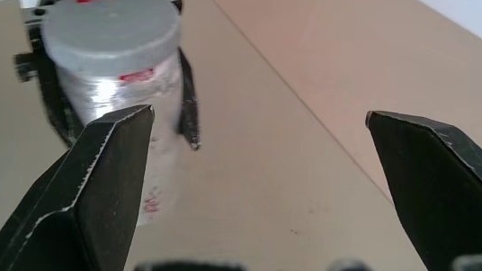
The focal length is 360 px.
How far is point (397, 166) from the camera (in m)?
0.09
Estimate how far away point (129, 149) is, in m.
0.08
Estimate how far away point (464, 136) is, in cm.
7.2
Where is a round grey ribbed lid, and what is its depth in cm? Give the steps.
Location: (122, 33)
Edges: (42, 31), (180, 31)
Apparent size = 180 - 42 = 138 px
True size ≈ 5.0 cm
Distance = focal length * true size / apparent size = 360 * 5.0 / 138 = 13.0 cm
